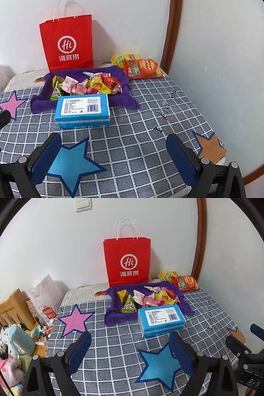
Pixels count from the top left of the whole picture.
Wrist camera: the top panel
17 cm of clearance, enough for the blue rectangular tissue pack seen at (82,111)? Yes.
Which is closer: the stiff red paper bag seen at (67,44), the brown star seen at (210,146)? The brown star is nearer the lens.
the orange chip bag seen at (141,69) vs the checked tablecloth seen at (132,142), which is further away That would be the orange chip bag.
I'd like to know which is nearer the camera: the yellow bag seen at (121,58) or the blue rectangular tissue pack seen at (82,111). I'd say the blue rectangular tissue pack.
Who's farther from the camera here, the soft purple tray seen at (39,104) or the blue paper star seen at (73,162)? Looks like the soft purple tray.
